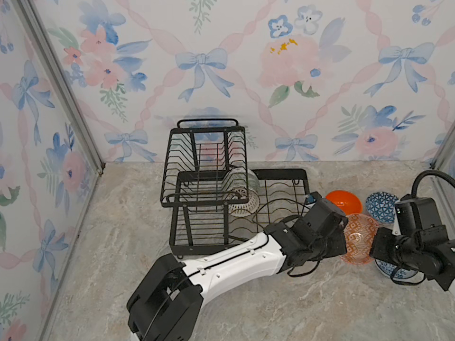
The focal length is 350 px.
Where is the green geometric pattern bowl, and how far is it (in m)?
(250, 179), 1.104 m
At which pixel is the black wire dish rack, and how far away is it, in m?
(218, 202), 0.813 m
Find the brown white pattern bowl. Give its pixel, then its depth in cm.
(243, 210), 108.5 cm
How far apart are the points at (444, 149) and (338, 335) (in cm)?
73.1
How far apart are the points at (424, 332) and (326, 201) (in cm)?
47.7
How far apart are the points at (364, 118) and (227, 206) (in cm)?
57.8
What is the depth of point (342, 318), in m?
0.894
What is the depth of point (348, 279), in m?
0.962
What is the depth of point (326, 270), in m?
0.977
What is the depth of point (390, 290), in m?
0.936
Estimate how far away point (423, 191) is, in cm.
115.3
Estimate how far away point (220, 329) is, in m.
0.878
